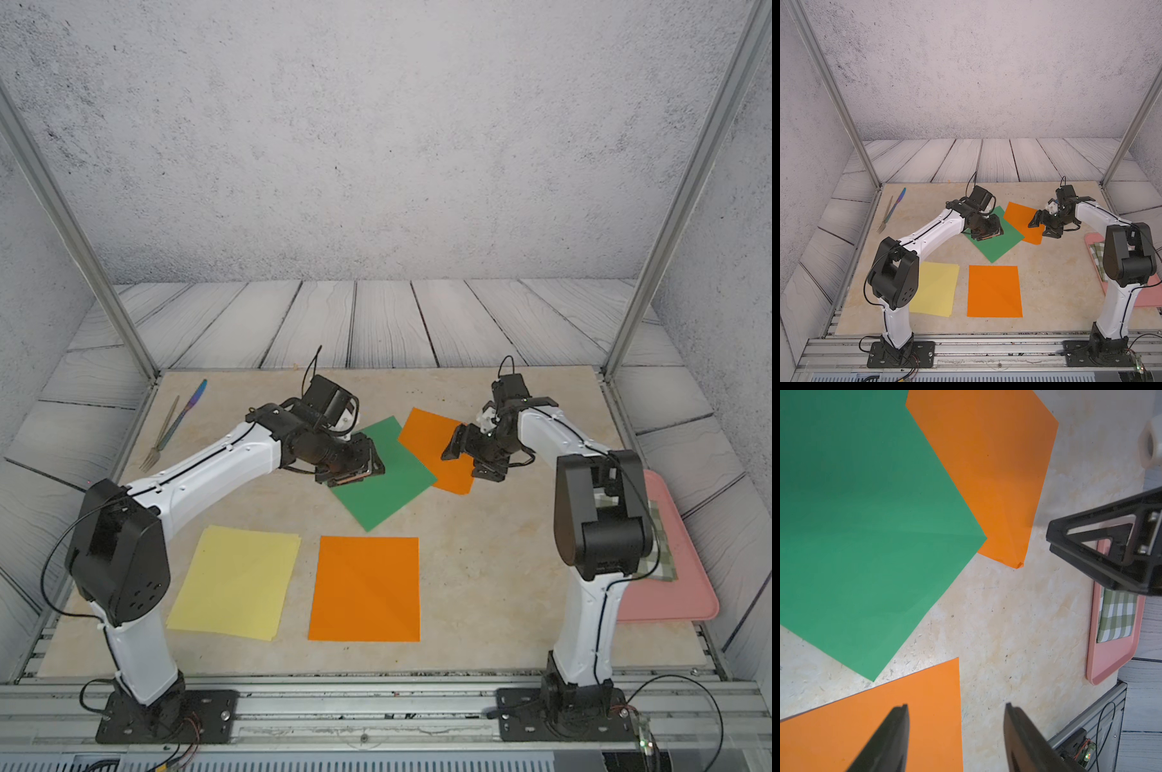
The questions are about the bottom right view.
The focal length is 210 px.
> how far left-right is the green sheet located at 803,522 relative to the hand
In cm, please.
left: 10.8
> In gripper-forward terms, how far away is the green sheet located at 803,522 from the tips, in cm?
10.0
